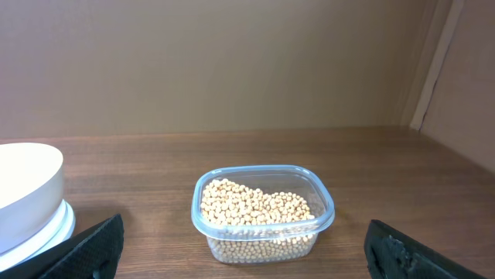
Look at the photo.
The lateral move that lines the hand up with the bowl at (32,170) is 28.5 cm to the left.
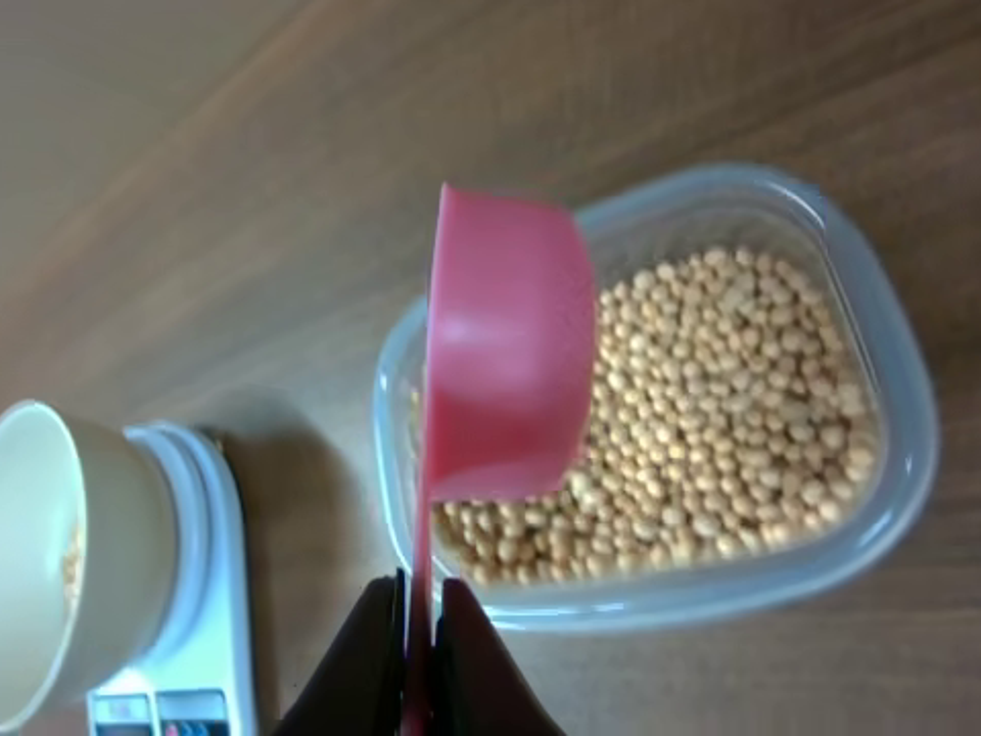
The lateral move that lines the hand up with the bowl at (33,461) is 23.9 cm to the left.
